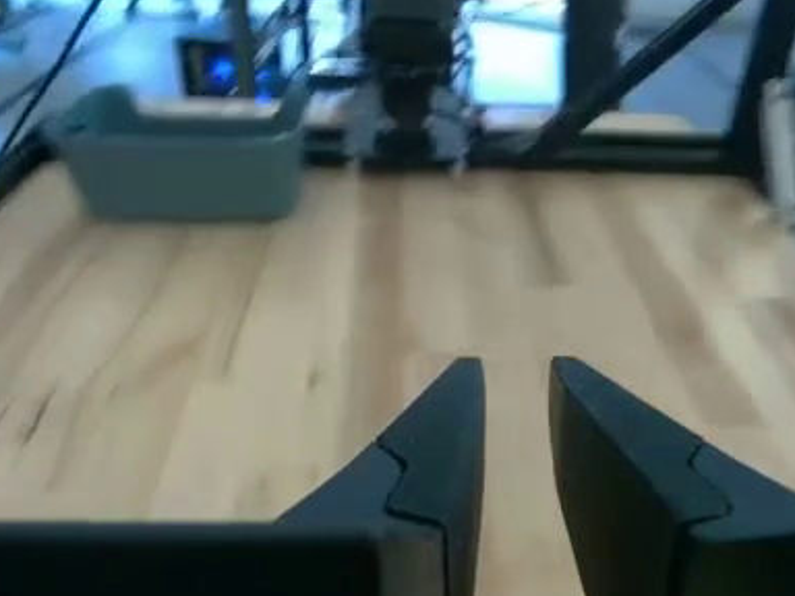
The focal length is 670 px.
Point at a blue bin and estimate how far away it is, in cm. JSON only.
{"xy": [185, 158], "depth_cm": 56.2}
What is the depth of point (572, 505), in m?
0.091
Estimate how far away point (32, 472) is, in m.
0.360
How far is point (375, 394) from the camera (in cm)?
42.6
